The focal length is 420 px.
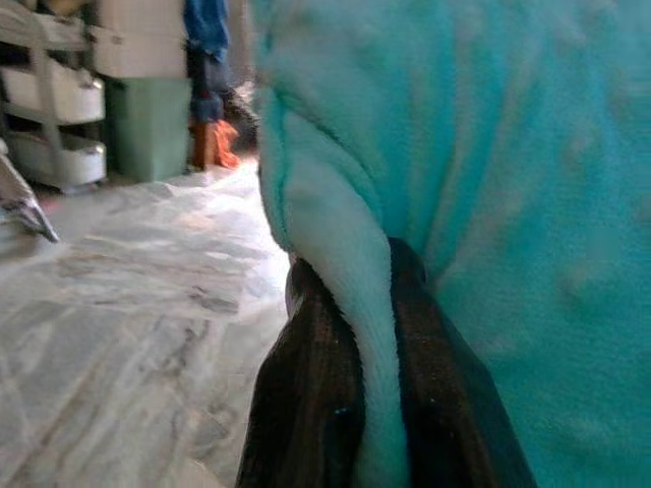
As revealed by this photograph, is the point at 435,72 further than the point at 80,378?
No

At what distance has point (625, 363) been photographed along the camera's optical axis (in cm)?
7.9

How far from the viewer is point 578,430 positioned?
79 millimetres

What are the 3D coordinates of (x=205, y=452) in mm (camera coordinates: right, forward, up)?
(-270, 910, -456)

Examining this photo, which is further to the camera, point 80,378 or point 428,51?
point 80,378

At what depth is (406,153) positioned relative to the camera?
0.093m

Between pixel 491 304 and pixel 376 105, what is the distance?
0.050 m

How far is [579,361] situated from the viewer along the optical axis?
0.081 metres

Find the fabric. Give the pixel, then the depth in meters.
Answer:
(356, 306), 0.063 meters

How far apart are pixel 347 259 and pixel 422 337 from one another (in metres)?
0.017

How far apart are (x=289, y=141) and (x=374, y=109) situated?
2.0cm

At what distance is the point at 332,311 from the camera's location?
6.4 centimetres

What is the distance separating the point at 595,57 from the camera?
99mm

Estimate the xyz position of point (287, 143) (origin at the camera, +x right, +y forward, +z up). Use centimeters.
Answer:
(-0.9, 8.9, 2.2)

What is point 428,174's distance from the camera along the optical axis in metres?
0.094

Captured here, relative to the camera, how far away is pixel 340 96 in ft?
0.295

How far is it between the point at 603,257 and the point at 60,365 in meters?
1.246
